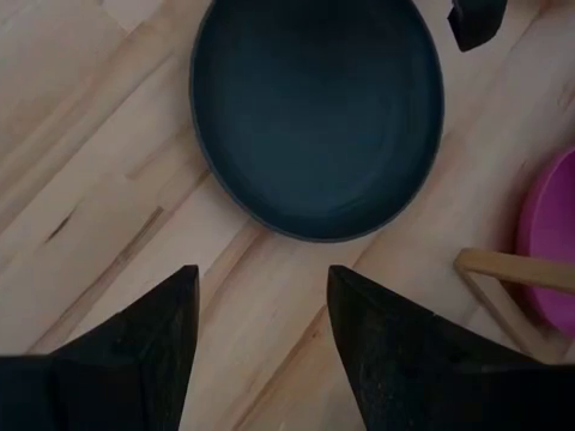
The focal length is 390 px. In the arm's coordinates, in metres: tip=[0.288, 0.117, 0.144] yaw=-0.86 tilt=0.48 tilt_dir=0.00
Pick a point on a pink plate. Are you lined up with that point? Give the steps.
Pink plate: pixel (566, 232)
Going straight down, the gripper lands at: (176, 249)
Offset right in the picture ≈ 0.392 m
Offset up in the picture ≈ 0.007 m
Picture right, in the arm's axes = (cos(yaw), sin(yaw)) = (cos(-0.86), sin(-0.86)) = (0.652, -0.758)
Picture up, in the arm's axes = (-sin(yaw), cos(yaw)) = (0.758, 0.652)
Move = offset right * picture right + offset up * picture up = 0.392 * (0.652, -0.758) + 0.007 * (0.758, 0.652) = (0.261, -0.293) m
Goal = tip + move = (0.288, 0.117) + (0.261, -0.293) = (0.549, -0.176) m
Distance to move = sqrt(0.261^2 + (-0.293)^2) = 0.392 m
Lined up (within 0.02 m)? 0.392 >= 0.02, so no
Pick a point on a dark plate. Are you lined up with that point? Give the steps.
Dark plate: pixel (316, 78)
Going straight down, the gripper lands at: (176, 249)
Offset right in the picture ≈ 0.101 m
Offset up in the picture ≈ 0.123 m
Picture right, in the arm's axes = (cos(yaw), sin(yaw)) = (cos(-0.86), sin(-0.86)) = (0.652, -0.758)
Picture up, in the arm's axes = (-sin(yaw), cos(yaw)) = (0.758, 0.652)
Move = offset right * picture right + offset up * picture up = 0.101 * (0.652, -0.758) + 0.123 * (0.758, 0.652) = (0.159, 0.004) m
Goal = tip + move = (0.288, 0.117) + (0.159, 0.004) = (0.447, 0.121) m
Distance to move = sqrt(0.159^2 + 0.004^2) = 0.159 m
Lined up (within 0.02 m)? 0.159 >= 0.02, so no
